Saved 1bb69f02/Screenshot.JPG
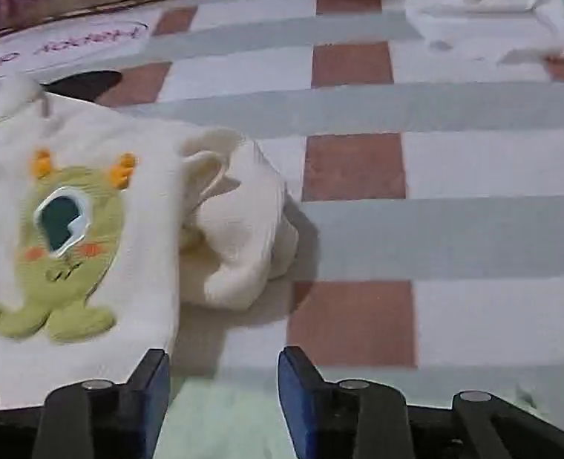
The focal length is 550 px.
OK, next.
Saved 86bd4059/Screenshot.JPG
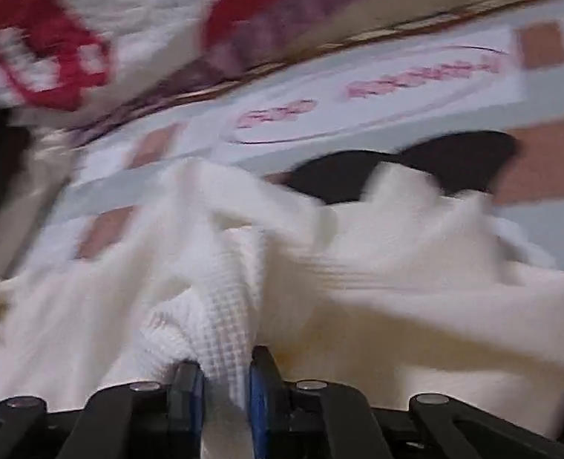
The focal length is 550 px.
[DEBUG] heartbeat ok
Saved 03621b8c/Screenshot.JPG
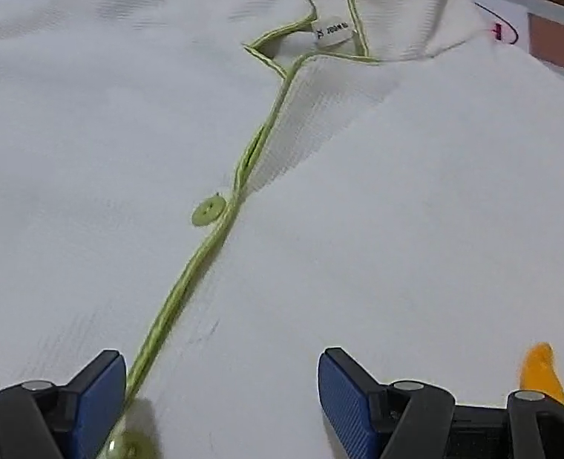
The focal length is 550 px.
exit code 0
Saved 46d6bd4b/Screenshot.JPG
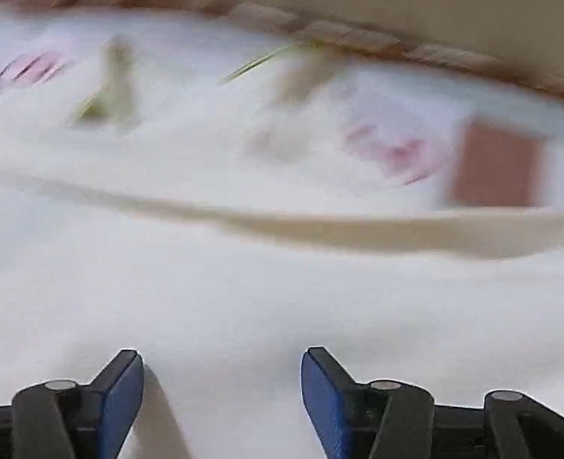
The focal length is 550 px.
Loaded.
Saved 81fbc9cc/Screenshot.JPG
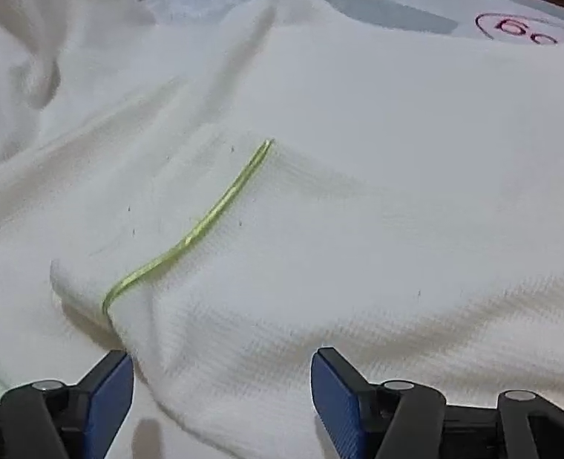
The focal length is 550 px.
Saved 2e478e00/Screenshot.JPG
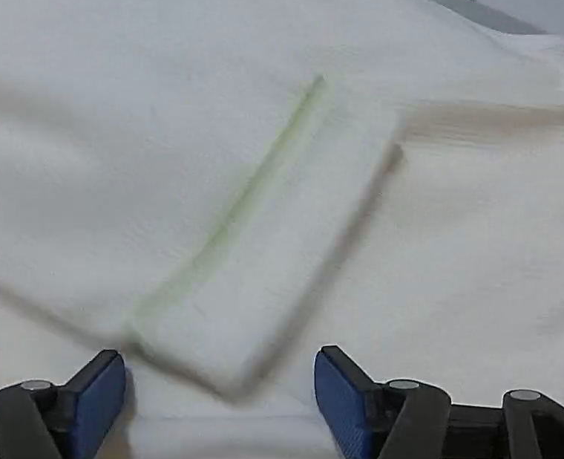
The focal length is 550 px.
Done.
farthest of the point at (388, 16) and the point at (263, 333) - The point at (388, 16).
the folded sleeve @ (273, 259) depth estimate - 17.3 centimeters.
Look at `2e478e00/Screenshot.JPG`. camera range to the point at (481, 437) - 9.3 centimeters.
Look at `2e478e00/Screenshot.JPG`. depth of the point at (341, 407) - 11.6 centimeters.
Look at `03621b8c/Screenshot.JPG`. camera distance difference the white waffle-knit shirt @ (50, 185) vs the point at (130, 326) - 3.9 centimeters.
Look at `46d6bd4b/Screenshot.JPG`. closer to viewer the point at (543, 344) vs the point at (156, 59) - The point at (543, 344).
